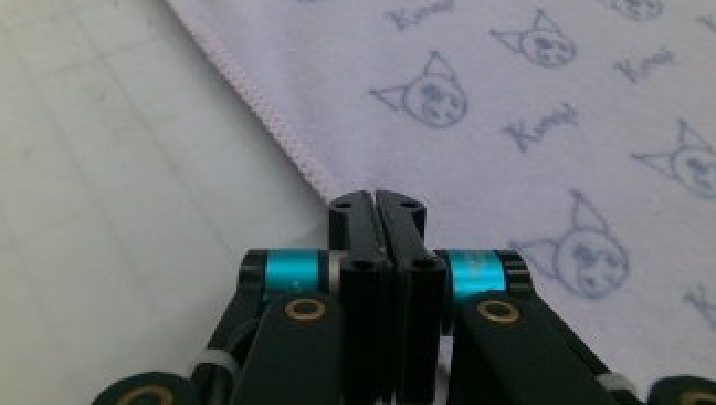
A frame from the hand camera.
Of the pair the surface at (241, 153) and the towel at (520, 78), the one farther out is the towel at (520, 78).
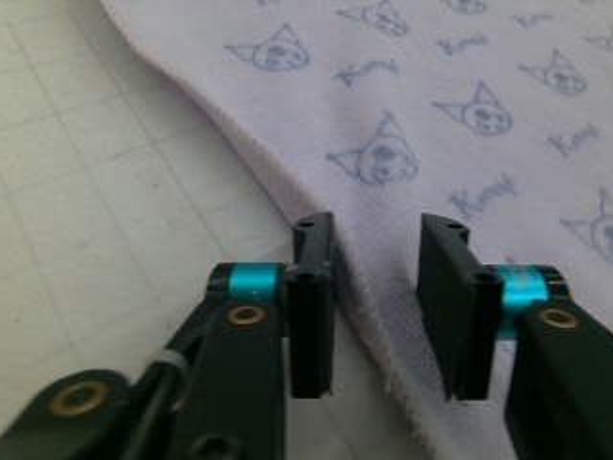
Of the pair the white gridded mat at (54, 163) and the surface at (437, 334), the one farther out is the white gridded mat at (54, 163).
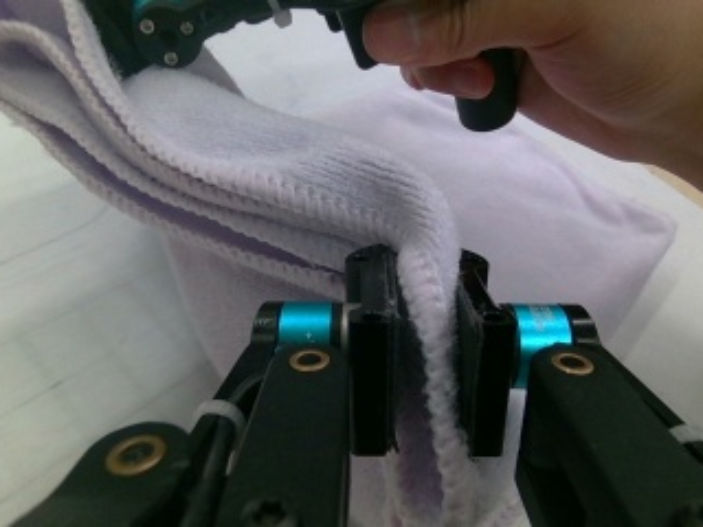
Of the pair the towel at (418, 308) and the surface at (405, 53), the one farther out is the surface at (405, 53).
